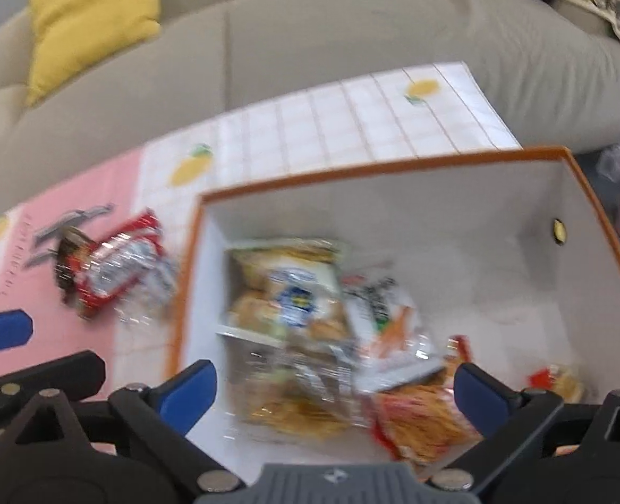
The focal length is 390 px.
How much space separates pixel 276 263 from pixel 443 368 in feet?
0.494

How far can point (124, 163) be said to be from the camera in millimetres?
572

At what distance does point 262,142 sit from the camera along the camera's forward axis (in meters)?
0.511

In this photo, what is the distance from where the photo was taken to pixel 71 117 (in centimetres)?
72.4

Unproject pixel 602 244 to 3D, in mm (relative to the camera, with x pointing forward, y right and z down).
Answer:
(221, 201, -8)

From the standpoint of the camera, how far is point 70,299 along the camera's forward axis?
1.437 feet

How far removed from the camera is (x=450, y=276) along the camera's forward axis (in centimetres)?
34.2

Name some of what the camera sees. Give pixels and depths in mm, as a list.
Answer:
- box (602, 232): 220 mm

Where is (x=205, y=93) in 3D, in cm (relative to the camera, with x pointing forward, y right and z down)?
(64.5, -18.5, -27.8)

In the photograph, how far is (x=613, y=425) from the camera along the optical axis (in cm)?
6.1

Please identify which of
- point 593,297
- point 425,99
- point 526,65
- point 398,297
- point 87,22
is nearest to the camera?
point 593,297

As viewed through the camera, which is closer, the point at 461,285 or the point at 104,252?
the point at 461,285

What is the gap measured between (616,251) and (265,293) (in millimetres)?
263

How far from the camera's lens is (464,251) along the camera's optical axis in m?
0.351

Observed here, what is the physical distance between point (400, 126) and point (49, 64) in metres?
0.977

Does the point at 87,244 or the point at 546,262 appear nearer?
the point at 546,262

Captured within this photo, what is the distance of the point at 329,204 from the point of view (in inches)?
12.38

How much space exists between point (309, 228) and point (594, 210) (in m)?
0.228
